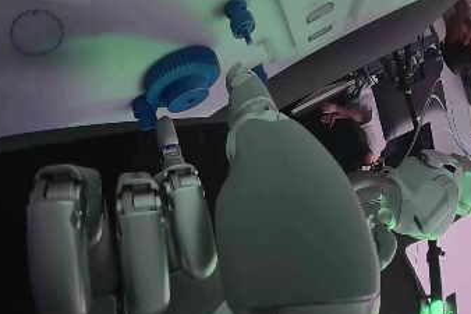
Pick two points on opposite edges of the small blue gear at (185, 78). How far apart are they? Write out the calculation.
True span: about 5.5 cm
Edge pixels: (145, 92), (219, 67)
Span in the image = sqrt((219 - 145)^2 + (92 - 67)^2) = 78 px
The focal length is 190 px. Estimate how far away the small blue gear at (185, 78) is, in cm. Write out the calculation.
Distance from the camera = focal length * true span / span in the image = 190 * 5.5 / 78 = 13.4 cm
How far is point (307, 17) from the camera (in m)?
0.113
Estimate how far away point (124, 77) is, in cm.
11.2
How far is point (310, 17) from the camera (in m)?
0.114
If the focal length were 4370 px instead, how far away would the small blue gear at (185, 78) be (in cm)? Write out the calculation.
Distance from the camera = focal length * true span / span in the image = 4370 * 5.5 / 78 = 308.1 cm
